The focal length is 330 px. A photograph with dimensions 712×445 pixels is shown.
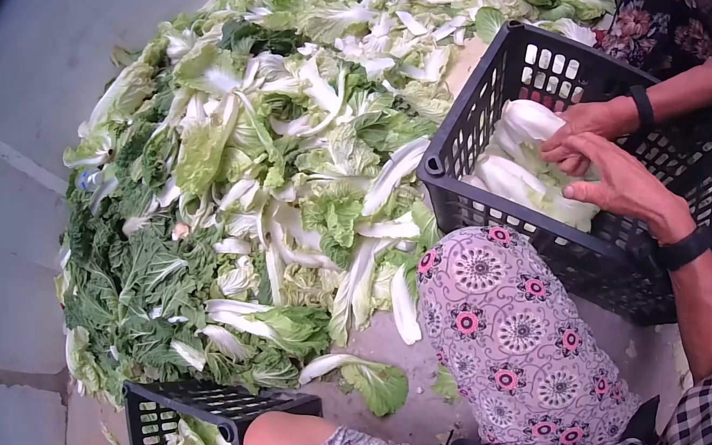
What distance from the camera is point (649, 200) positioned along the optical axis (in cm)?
21.7

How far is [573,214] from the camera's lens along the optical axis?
1.447 ft

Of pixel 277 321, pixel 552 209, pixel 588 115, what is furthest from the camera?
pixel 277 321

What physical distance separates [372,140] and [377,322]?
365 mm

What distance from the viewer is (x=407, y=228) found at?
64.7 cm

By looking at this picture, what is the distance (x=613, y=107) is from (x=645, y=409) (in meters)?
0.398

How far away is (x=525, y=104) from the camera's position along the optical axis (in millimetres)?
447

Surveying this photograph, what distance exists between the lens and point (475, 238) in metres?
0.274

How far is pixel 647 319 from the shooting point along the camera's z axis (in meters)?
0.418

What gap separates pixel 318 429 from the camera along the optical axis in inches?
14.47

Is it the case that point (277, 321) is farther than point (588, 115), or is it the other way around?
point (277, 321)

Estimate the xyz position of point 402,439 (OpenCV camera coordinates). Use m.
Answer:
(0.071, 0.430, 0.553)

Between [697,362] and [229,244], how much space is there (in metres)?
0.775

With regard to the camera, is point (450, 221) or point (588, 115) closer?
point (588, 115)

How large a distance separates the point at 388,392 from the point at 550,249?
41.1 centimetres

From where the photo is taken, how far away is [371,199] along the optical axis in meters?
0.653

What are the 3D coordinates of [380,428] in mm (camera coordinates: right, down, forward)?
(30, 409, 567)

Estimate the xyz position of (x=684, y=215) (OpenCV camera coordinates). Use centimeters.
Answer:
(29.5, -1.9, 19.0)

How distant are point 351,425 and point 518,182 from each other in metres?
0.579

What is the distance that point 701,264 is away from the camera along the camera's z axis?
0.173 meters

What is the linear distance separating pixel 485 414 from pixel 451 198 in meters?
0.292

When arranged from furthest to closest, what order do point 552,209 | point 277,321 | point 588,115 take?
point 277,321 > point 552,209 > point 588,115
